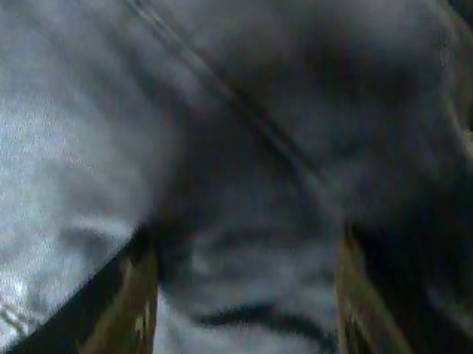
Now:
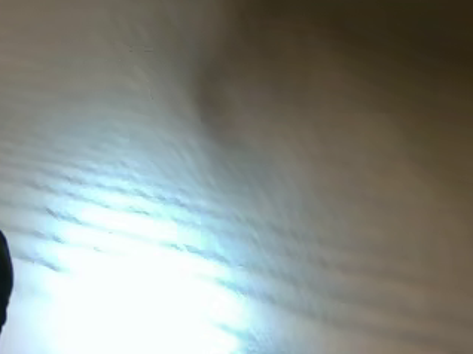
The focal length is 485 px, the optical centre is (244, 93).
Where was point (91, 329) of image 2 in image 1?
out of view
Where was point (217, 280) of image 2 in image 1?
out of view
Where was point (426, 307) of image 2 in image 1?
out of view
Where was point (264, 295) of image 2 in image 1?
out of view
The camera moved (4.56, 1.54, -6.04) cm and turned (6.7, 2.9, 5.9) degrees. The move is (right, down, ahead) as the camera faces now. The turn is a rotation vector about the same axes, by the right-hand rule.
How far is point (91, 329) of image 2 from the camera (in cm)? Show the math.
Same point in image 1: out of view, so can't triangulate
Estimated depth ≈ 17.6 cm
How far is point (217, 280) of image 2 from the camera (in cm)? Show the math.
Same point in image 1: out of view, so can't triangulate
Estimated depth ≈ 17.3 cm
